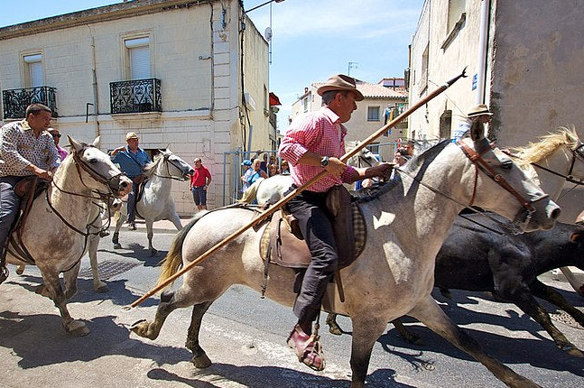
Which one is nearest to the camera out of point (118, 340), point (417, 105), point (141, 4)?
point (417, 105)

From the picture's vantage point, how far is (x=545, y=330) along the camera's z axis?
3810 mm

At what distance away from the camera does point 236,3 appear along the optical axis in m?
11.0

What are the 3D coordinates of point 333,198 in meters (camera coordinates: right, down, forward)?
(0.28, 0.03, 2.37)

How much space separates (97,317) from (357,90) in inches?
156

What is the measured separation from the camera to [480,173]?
2223 millimetres

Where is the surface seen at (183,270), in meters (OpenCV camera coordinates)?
(-0.90, 0.63, 2.76)

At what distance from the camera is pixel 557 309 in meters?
4.71

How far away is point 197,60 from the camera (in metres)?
11.6

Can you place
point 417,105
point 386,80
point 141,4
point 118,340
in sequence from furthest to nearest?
point 386,80 > point 141,4 > point 118,340 > point 417,105

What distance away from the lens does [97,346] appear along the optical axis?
3.36m

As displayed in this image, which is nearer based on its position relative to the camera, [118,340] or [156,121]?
[118,340]

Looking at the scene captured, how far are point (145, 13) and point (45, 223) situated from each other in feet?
36.5

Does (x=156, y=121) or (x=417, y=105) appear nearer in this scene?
(x=417, y=105)

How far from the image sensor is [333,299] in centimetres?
247

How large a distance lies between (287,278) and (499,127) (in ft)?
20.5

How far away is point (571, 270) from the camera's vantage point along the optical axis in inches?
234

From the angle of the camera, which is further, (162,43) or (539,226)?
(162,43)

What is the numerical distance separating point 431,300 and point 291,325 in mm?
1807

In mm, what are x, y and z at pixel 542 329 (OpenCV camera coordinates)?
(2820, 1534, 4093)

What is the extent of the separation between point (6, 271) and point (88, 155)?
161 cm

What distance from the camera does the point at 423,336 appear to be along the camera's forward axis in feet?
12.9

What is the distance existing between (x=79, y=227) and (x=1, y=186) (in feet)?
3.14
